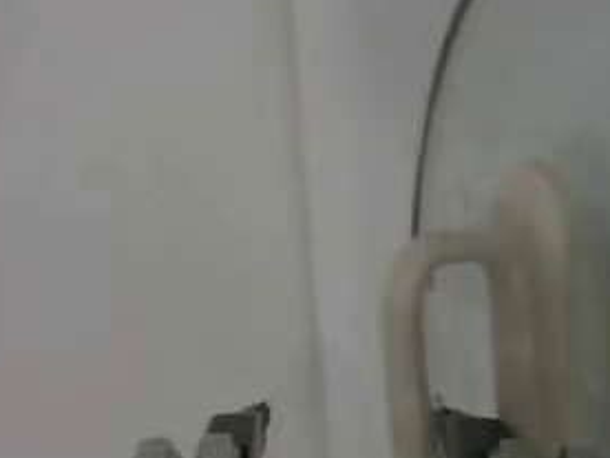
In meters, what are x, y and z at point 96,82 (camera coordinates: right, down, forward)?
(-0.146, -0.102, 0.517)

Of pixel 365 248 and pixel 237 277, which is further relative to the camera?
pixel 237 277

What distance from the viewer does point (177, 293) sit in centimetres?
53.9

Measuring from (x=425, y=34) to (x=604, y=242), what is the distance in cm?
12.9

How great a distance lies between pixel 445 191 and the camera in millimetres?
319

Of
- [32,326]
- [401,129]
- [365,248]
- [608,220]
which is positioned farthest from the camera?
[32,326]

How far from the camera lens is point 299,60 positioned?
0.51 m

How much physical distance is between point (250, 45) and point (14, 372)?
290 mm

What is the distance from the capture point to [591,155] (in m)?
0.25

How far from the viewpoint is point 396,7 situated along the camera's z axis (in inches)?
13.62

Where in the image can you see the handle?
(533, 255)

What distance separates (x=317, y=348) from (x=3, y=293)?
0.23m

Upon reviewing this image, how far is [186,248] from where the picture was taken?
53.8cm

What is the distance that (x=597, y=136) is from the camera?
0.722 ft

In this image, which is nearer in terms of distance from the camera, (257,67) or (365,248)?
(365,248)

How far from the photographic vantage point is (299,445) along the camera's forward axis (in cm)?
56.2

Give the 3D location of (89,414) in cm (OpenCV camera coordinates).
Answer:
(-15.7, 13.6, 53.2)

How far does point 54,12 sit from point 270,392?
12.38 inches
